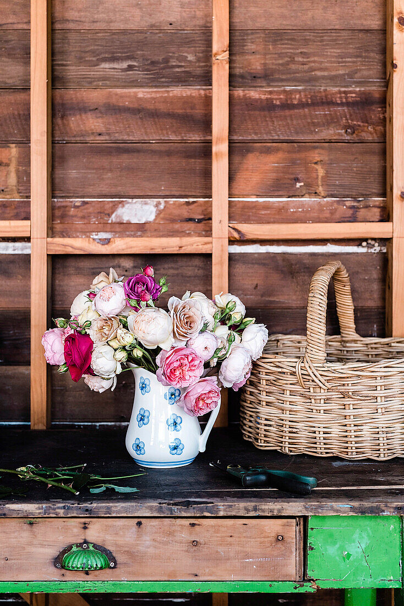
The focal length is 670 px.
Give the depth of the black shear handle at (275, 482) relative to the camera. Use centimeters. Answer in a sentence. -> The black shear handle at (275, 482) lies at roughly 126 centimetres from the camera.
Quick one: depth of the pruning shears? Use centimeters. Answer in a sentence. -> The depth at the pruning shears is 128 centimetres.
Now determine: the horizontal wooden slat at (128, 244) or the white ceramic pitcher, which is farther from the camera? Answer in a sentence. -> Between the white ceramic pitcher and the horizontal wooden slat at (128, 244), the one that lies farther from the camera is the horizontal wooden slat.
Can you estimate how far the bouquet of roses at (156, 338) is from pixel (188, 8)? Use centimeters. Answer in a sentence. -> Measured point to point, pixel (188, 8) and the bouquet of roses at (156, 338) are 99 centimetres apart.
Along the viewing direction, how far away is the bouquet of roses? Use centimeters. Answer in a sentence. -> The depth of the bouquet of roses is 128 centimetres.
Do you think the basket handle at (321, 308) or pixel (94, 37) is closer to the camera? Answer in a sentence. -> Of the two, the basket handle at (321, 308) and pixel (94, 37), the one nearest the camera is the basket handle at (321, 308).
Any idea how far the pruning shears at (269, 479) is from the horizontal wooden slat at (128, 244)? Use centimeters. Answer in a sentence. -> The Euclidean distance from the pruning shears at (269, 479) to the horizontal wooden slat at (128, 244) measures 73 centimetres.
